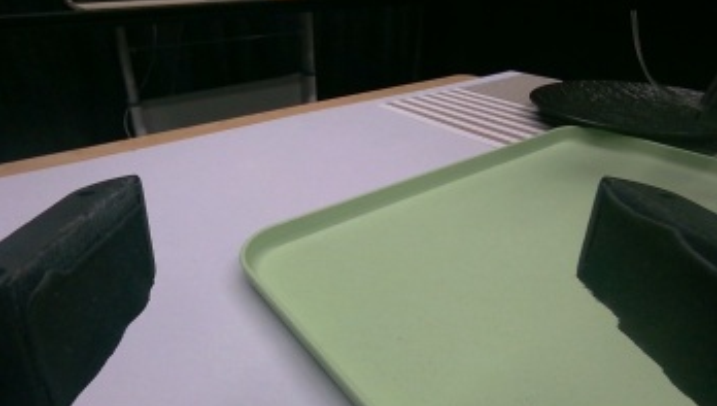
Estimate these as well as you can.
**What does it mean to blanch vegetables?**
Boil briefly, then cool in ice water

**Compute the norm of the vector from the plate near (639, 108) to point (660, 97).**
0.038 m.

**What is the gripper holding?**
Nothing

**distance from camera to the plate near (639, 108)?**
0.521 m.

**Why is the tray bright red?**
The tray isn't red; it is light green.

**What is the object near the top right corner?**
It is a dark, round, textured dish that looks like a plate or shallow bowl.

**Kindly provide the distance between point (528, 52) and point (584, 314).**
1.056 m.

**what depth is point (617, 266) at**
0.087 m.

